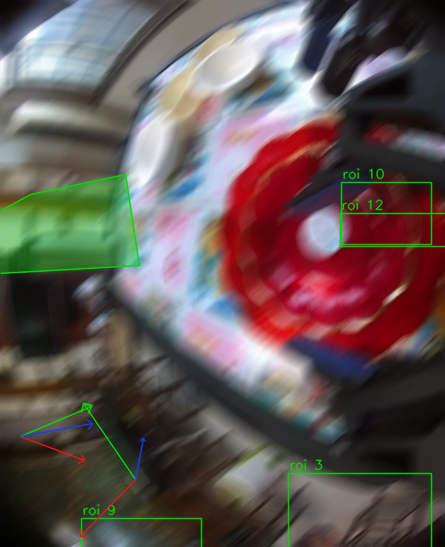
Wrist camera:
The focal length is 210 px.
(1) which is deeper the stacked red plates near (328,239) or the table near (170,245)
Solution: the table
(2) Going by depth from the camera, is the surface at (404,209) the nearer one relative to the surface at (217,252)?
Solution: yes
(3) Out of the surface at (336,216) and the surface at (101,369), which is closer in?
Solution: the surface at (336,216)
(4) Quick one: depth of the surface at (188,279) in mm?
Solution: 318mm
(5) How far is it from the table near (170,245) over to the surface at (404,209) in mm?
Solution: 333mm
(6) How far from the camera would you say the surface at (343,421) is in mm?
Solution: 63mm
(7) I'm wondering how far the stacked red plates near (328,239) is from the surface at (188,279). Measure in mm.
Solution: 213mm
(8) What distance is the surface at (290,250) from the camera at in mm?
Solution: 208mm
